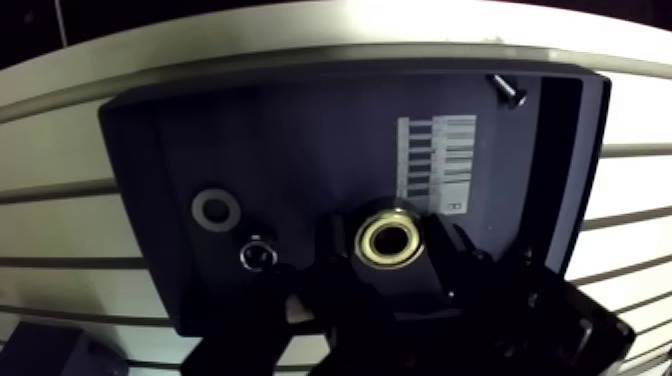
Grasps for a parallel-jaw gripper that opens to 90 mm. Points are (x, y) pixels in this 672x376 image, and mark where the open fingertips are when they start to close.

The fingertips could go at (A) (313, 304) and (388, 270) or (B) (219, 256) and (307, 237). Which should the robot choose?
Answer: B

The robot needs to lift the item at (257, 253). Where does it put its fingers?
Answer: [[221, 233], [299, 250]]

